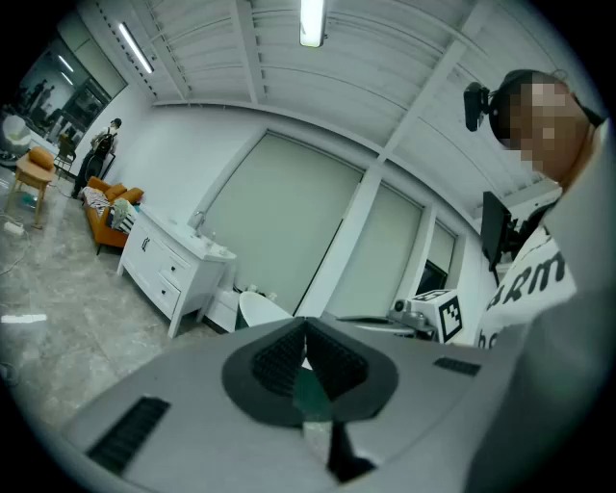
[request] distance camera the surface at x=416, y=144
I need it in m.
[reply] 1.25 m.
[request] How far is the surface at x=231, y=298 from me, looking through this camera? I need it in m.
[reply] 1.33 m.
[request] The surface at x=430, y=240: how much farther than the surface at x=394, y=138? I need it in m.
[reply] 0.28 m.
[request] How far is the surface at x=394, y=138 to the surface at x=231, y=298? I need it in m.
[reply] 2.47 m.
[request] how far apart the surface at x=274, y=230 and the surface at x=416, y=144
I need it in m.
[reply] 1.99 m.
